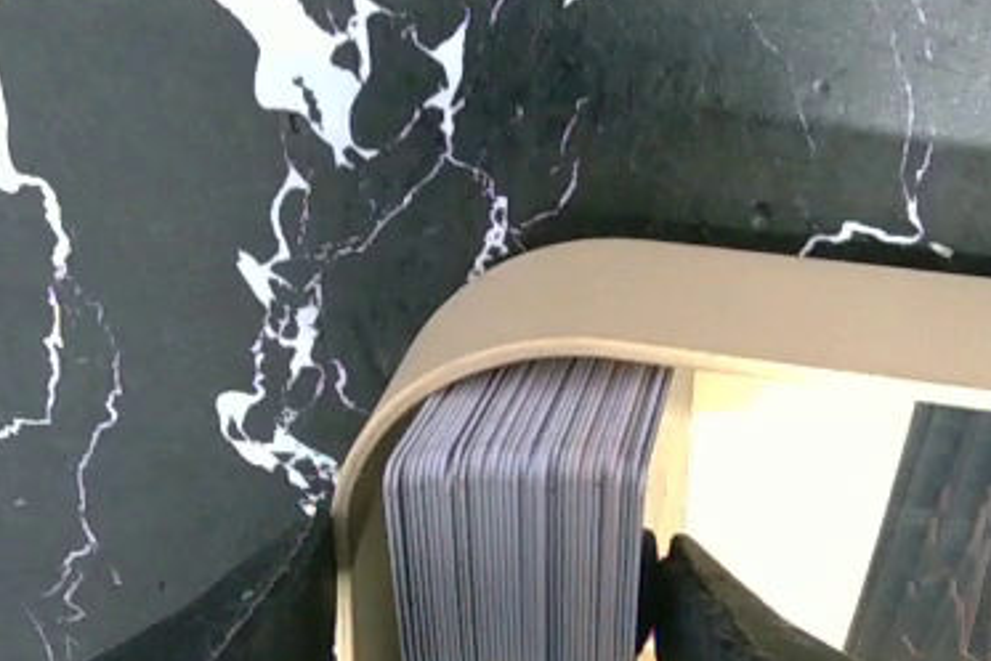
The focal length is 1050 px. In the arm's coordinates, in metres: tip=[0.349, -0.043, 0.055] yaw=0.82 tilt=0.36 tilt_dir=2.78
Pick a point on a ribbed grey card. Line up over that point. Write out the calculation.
Ribbed grey card: at (514, 489)
Where the gripper would land: (497, 551)
Error right in the image ≈ 0.005 m
Error up in the image ≈ 0.024 m
Image right, in the arm's axes = (cos(yaw), sin(yaw)) = (cos(0.82), sin(0.82)) = (0.682, 0.731)
Image up, in the arm's axes = (-sin(yaw), cos(yaw)) = (-0.731, 0.682)
Move = error right · image right + error up · image up = 0.005 · (0.682, 0.731) + 0.024 · (-0.731, 0.682) = (-0.014, 0.020) m
Goal = tip + move = (0.349, -0.043) + (-0.014, 0.020) = (0.335, -0.023) m
Length of the move = √((-0.014)² + 0.020²) = 0.024 m
Already lined up (within 0.02 m)? 0.024 ≥ 0.02, so no
